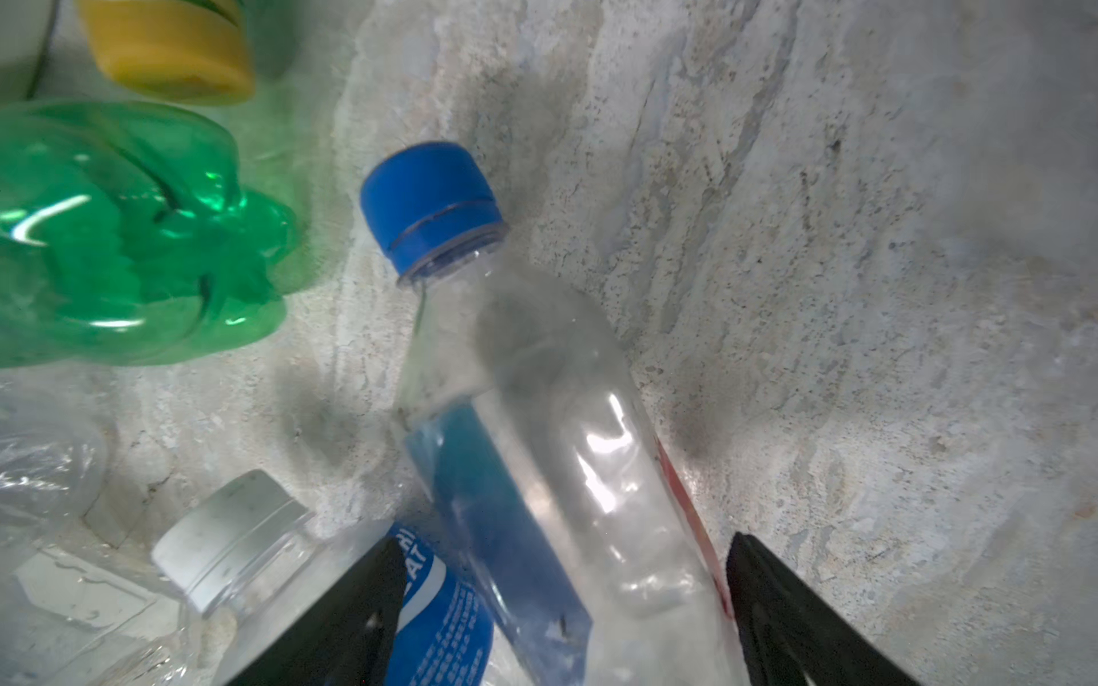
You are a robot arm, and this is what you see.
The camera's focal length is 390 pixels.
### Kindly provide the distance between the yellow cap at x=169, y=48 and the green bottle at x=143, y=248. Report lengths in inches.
Around 1.7in.

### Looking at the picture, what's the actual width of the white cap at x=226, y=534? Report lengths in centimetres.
It measures about 2.1cm.

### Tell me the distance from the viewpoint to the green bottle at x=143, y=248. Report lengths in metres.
Its depth is about 0.086m.

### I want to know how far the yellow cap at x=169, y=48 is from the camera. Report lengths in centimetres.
Roughly 8.8cm from the viewpoint.

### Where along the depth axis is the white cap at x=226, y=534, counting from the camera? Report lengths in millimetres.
About 106mm.

